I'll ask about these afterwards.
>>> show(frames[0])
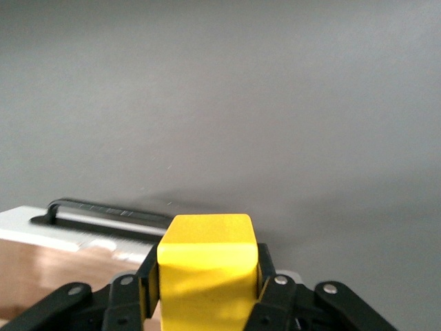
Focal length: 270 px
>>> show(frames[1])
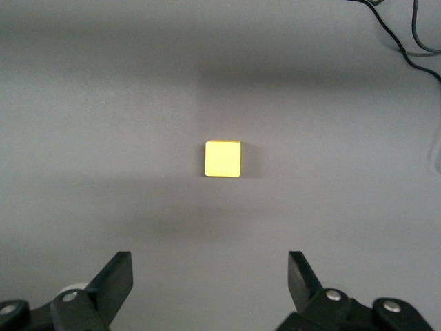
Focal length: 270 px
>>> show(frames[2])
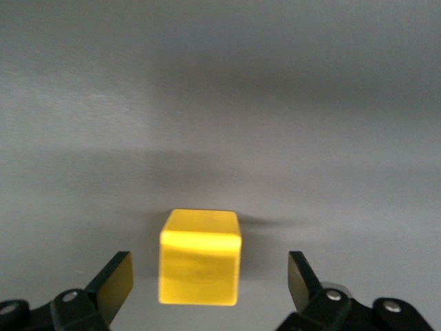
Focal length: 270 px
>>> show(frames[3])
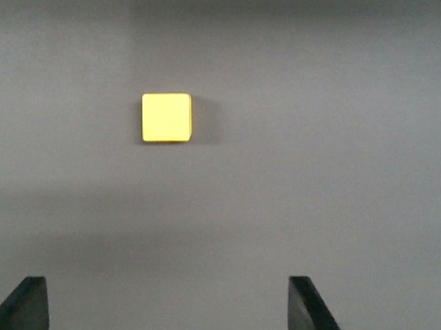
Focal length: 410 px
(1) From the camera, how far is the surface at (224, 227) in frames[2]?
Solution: About 17.7 centimetres
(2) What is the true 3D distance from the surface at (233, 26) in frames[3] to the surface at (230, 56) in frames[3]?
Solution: About 3.3 centimetres
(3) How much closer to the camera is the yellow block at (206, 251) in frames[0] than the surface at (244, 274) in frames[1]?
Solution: 32.5 centimetres
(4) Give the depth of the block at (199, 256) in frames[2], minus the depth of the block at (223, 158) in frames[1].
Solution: -21.9 centimetres
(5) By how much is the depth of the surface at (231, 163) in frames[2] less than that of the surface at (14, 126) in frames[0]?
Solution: 26.5 centimetres
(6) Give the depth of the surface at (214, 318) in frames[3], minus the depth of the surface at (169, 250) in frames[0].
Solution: 39.1 centimetres
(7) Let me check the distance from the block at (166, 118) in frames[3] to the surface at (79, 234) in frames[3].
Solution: About 19.5 centimetres
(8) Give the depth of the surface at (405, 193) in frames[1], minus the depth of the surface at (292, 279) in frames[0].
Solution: 30.8 centimetres
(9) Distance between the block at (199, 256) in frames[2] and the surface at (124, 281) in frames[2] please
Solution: About 4.4 centimetres
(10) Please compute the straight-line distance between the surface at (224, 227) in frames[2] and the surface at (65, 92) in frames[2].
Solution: About 15.3 centimetres
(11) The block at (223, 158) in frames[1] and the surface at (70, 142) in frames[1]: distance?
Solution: About 26.6 centimetres
